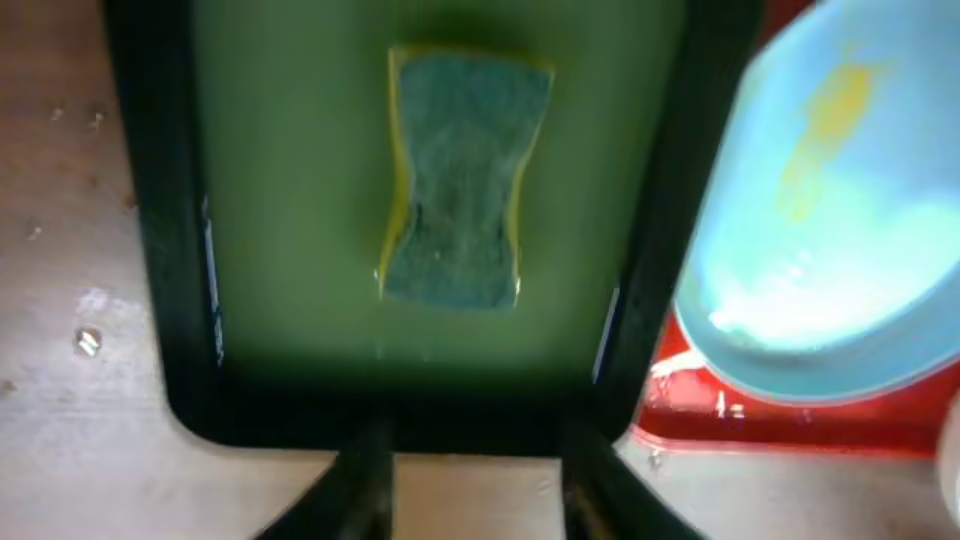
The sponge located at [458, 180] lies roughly 3.9 inches from the fingertips.
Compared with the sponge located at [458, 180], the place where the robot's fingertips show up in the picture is lower.
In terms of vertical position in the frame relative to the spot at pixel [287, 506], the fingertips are further up.
